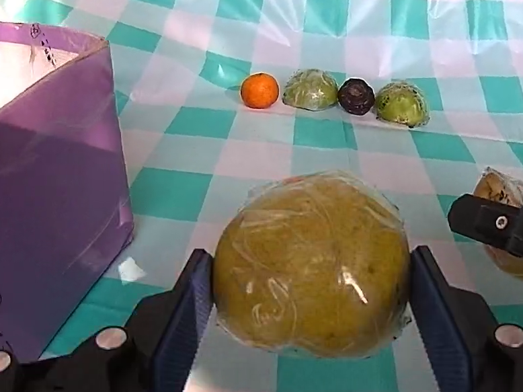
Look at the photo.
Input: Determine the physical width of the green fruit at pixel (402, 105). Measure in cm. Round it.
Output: 6
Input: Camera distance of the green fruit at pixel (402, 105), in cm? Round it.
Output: 41
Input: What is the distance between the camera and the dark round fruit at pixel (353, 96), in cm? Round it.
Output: 42
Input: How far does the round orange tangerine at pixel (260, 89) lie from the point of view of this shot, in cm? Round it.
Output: 40
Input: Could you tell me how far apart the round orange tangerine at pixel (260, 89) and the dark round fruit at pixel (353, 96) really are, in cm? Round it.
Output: 10
